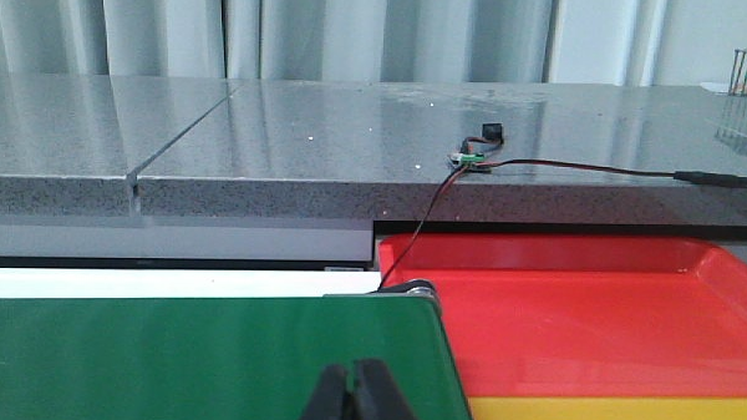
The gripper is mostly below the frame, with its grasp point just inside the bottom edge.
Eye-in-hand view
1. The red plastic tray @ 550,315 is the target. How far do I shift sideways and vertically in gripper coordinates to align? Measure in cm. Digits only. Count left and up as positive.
[-16.4, -17.0]
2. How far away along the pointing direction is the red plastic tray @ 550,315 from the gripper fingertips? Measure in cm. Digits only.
36.9
